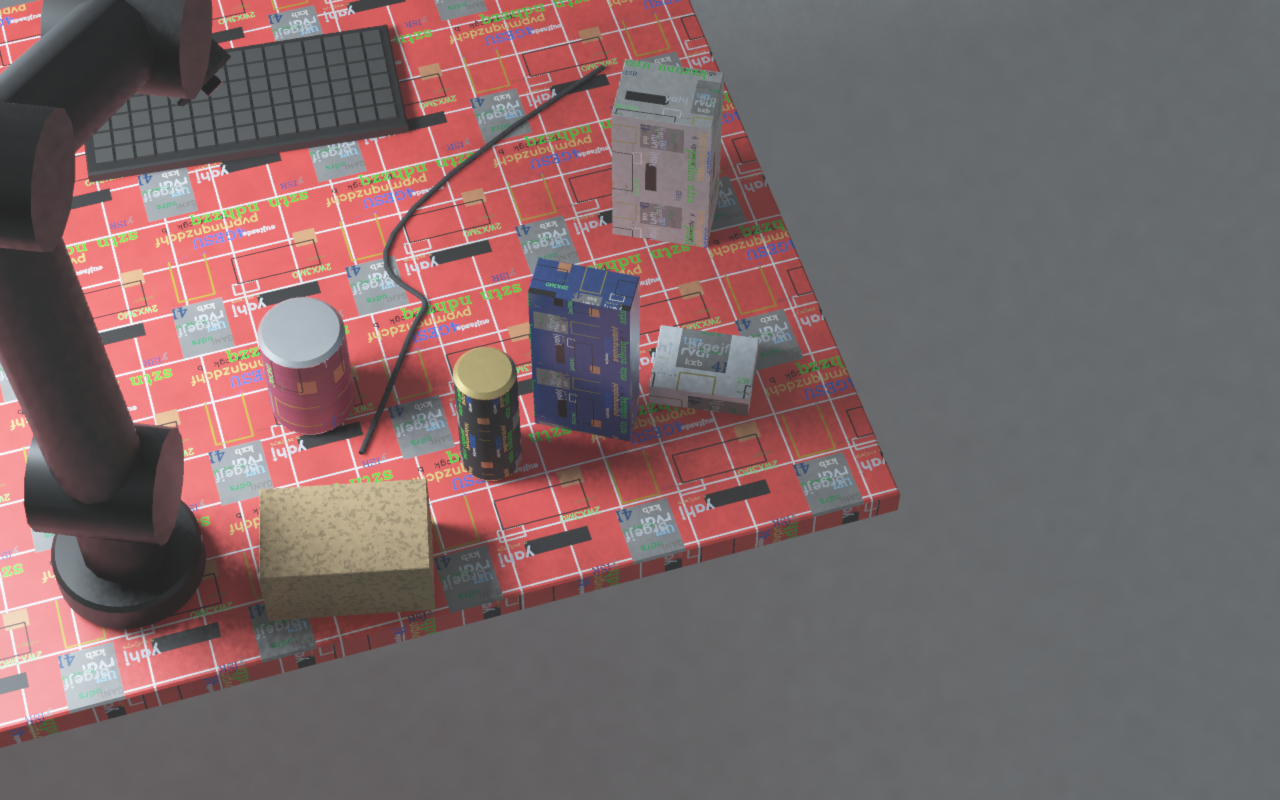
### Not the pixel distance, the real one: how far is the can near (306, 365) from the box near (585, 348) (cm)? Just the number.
24

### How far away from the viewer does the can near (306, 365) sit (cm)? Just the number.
223

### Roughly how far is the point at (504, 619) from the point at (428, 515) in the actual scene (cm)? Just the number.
110

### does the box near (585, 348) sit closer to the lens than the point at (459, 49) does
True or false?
True

